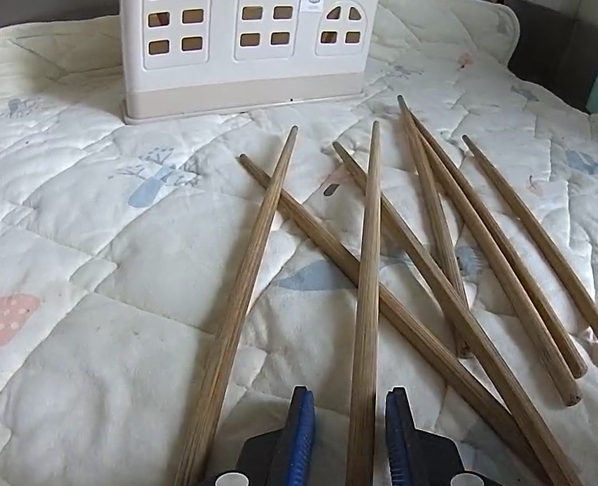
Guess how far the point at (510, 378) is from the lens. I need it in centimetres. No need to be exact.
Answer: 12 centimetres
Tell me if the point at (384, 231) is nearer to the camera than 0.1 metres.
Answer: no
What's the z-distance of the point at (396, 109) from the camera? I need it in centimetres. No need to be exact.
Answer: 32 centimetres
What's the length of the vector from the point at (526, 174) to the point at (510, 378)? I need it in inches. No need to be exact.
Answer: 7 inches
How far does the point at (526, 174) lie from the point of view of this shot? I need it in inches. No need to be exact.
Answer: 10 inches
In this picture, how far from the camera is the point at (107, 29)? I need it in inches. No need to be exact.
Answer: 13 inches
